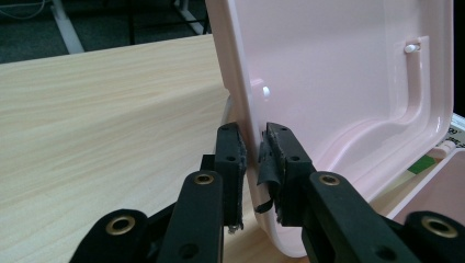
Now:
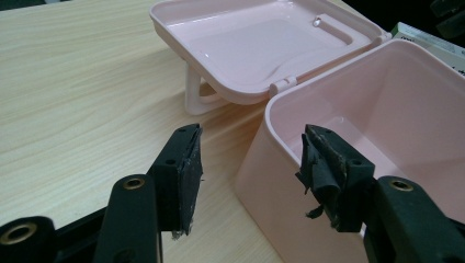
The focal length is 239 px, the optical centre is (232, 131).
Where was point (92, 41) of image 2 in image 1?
[88, 105]
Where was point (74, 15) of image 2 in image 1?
[72, 73]
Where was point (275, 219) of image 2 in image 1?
out of view
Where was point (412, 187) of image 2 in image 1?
on the gripper
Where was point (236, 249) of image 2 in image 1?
out of view
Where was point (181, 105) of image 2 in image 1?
hidden
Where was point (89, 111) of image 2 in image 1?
[68, 205]
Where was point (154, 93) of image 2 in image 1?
[152, 179]
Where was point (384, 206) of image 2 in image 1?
on the gripper
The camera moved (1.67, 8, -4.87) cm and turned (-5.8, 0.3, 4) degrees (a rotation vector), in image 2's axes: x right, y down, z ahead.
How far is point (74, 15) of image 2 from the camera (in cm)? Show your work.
Same point in image 1: (72, 73)
Lens distortion: small
With the camera's turn undone = (72, 73) rotated by (5.8, -0.3, -4) degrees = (61, 58)
Shift in y = 58 - 15 = 43 px
Pixels from centre = 58 - 131 = -73 px
Depth = (focal length * move down - pixels from centre * move ahead) / shift = (239 * 8 - (-73) * (-4.87)) / 43 = (1912 - 355.51) / 43 = 1556.49 / 43 = 36.2 cm
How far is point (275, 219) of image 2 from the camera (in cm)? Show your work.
Same point in image 1: out of view, so can't triangulate
Estimated depth ≈ 20.0 cm
